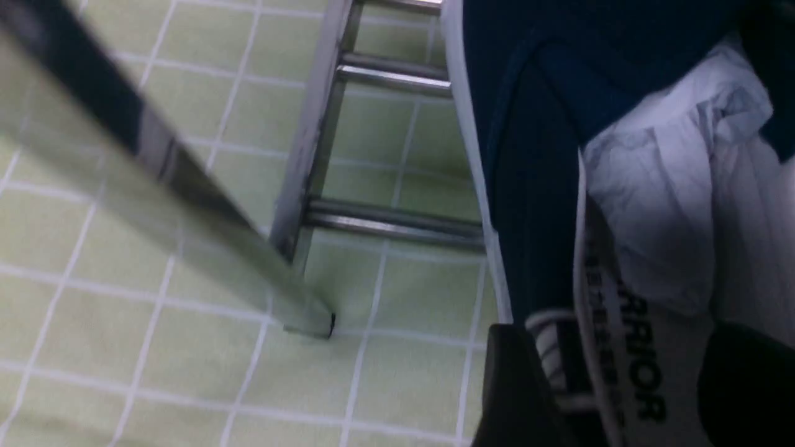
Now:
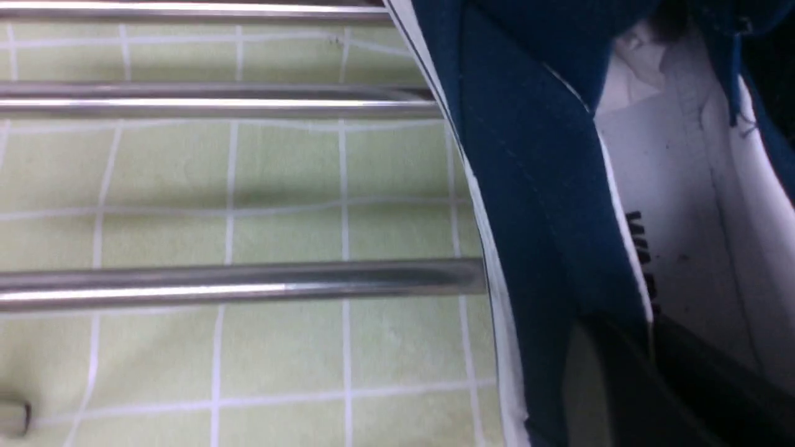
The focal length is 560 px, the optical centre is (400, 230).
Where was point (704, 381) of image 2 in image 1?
on the gripper
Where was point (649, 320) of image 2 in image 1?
on the gripper
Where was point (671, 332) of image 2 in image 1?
on the gripper
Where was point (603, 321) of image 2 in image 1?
on the gripper
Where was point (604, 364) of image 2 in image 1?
on the gripper
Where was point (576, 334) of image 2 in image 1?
on the gripper
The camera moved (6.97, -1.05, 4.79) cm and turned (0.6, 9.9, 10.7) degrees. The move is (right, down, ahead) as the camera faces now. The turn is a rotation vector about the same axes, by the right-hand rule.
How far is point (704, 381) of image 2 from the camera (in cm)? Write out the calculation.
Match in image 1: it moves with the camera, so can't triangulate
Depth by eye ≈ 9.2 cm
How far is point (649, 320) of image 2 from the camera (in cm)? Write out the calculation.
Match in image 1: it moves with the camera, so can't triangulate
Depth by eye ≈ 10.8 cm
